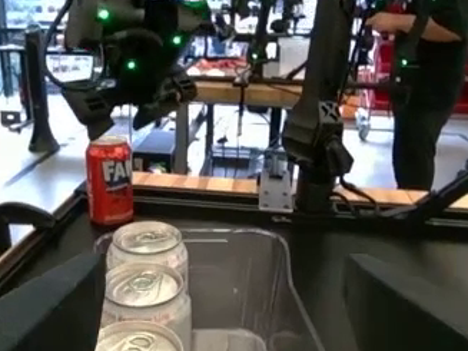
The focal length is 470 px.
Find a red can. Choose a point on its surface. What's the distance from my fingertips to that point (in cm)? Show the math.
Where the fingertips would meet: pixel (226, 276), depth ≈ 11.0 cm
Red can: pixel (110, 192), depth ≈ 67.0 cm
Forward = object depth - fingertip depth = 67.0 - 11.0 = 56.0 cm
Right of the fingertips ≈ -11.5 cm
Down from the fingertips ≈ -2.2 cm
Straight-line distance = √(forward² + right² + down²) = √(56.0² + (-11.5)² + (-2.2)²) = 57.2 cm
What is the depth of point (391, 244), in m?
0.645
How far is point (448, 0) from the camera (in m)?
1.821
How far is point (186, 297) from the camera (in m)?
0.317
